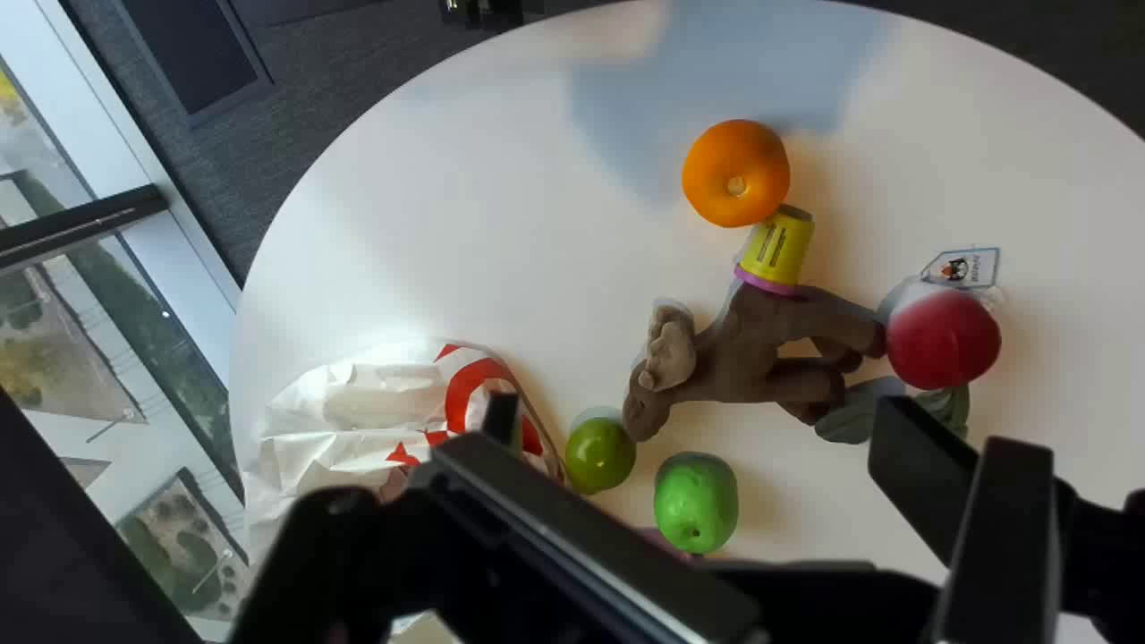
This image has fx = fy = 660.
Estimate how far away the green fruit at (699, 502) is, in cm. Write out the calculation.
Real size ≈ 7.4 cm
Edge pixels: (654, 502), (737, 502)
Size in pixels = 737 - 654 = 83 px
Depth = focal length · real size / size in pixels = 660 · 7.4 / 83 = 58.8 cm
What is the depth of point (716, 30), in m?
0.472
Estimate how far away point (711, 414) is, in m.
0.603
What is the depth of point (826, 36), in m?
0.460
